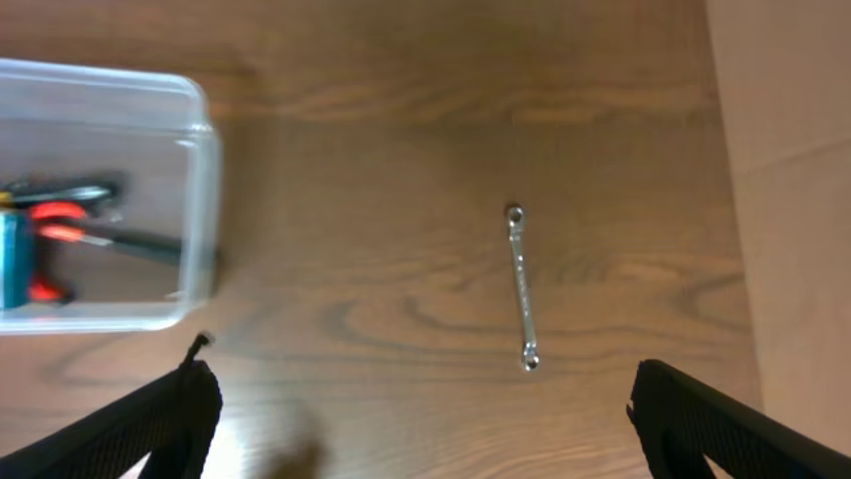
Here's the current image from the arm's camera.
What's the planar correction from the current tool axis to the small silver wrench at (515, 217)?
Move 9.5 cm to the right and 9.7 cm down.

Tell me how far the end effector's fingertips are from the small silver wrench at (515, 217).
roughly 37.4 cm

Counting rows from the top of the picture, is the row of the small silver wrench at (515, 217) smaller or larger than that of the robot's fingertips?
The row number is smaller for the small silver wrench at (515, 217).

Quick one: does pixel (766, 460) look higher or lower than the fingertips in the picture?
Pixel (766, 460) is lower in the picture.

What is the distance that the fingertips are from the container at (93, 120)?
I estimate 44.4 cm.

